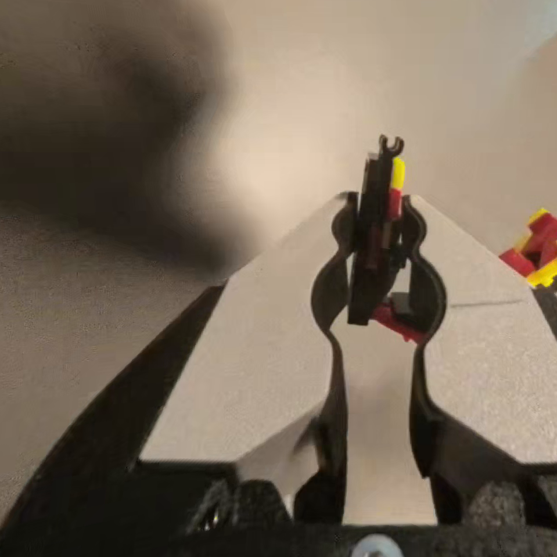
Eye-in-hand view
(1) Depth estimate for the surface at column 424, row 490, please. Report lengths in m.
Solution: about 0.164 m
(2) Depth estimate for the desk at column 65, row 286, please. Report lengths in m.
Solution: about 0.146 m
(3) Depth estimate for the surface at column 70, row 43, please. Report lengths in m.
Solution: about 0.167 m
(4) Depth estimate for the surface at column 239, row 288, please. Report lengths in m.
Solution: about 0.100 m
(5) Depth estimate for the surface at column 360, row 545, please. Report lengths in m.
Solution: about 0.054 m
(6) Depth estimate for the surface at column 355, row 93, please. Report lengths in m.
Solution: about 0.208 m
(7) does the camera sit more than 0.1 m from the surface at column 121, row 140
(Y/N)
Solution: Y
(8) What's the range from the camera to the surface at column 144, row 118, in m?
Solution: about 0.169 m
